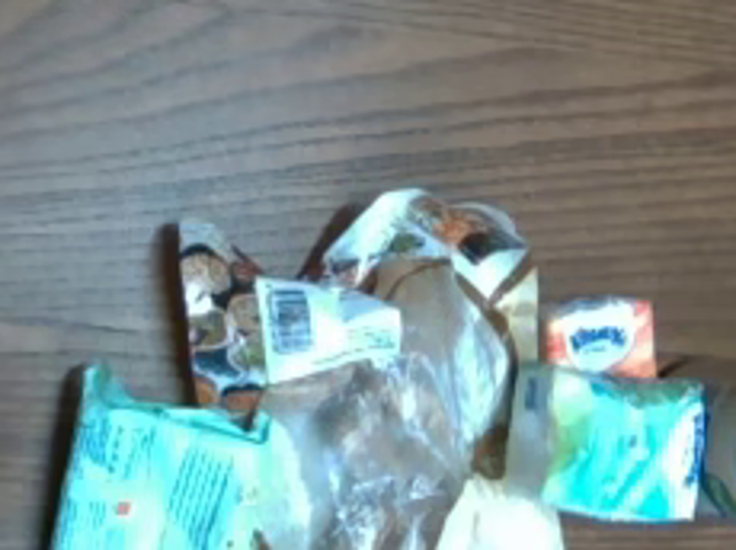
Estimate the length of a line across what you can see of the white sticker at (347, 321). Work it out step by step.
Physical span ≈ 4.8 cm
Edges: (265, 331), (398, 315)
Span in pixels = sqrt((398 - 265)^2 + (331 - 315)^2) = 134 px
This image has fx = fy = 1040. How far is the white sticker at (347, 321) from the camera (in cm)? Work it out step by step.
Depth = focal length * physical span / span in pixels = 1040 * 4.8 / 134 = 37.3 cm
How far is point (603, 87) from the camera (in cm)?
44.5
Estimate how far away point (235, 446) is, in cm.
35.8
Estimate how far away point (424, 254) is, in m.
0.38
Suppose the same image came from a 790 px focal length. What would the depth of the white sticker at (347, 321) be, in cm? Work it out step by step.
Depth = focal length * physical span / span in pixels = 790 * 4.8 / 134 = 28.3 cm
